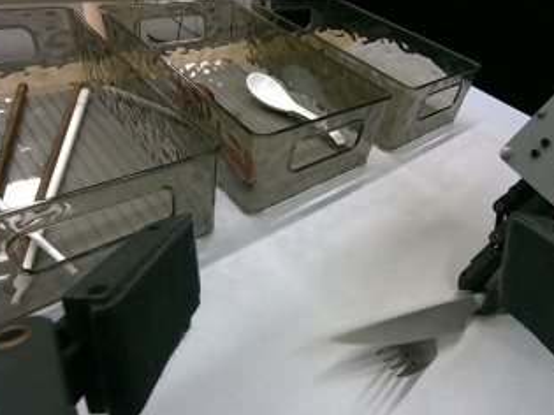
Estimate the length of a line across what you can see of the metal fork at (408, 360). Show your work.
True size ≈ 1.9 cm
Opposite edges: (406, 343), (411, 374)
Size in the image = √((411 − 406)² + (374 − 343)²) = 31 px
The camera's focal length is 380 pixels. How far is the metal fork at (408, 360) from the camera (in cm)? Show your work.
Distance = focal length × true size ÷ size in the image = 380 × 1.9 ÷ 31 = 23.3 cm
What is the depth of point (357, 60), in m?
0.391
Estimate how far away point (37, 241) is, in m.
0.230
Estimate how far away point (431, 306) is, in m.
0.273
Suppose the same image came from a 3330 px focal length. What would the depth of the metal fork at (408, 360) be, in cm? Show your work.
Distance = focal length × true size ÷ size in the image = 3330 × 1.9 ÷ 31 = 204.1 cm
